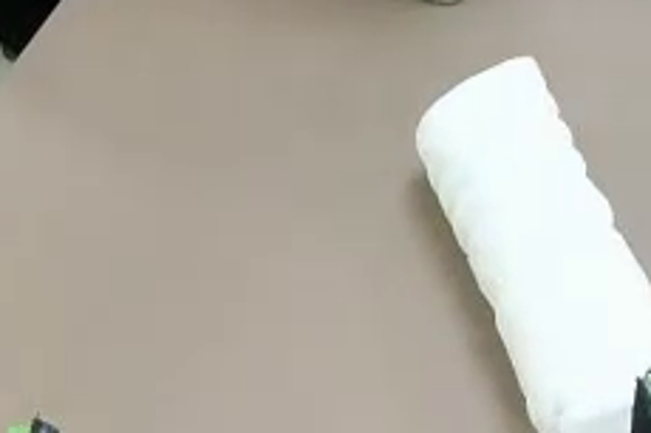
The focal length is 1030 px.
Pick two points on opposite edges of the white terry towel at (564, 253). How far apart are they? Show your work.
True span ≈ 8.0 cm
Edges: (484, 293), (616, 228)
Span in pixels = √((616 - 484)² + (293 - 228)²) = 147 px
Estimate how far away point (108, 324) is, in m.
0.589
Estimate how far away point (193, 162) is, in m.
0.650
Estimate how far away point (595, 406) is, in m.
0.471
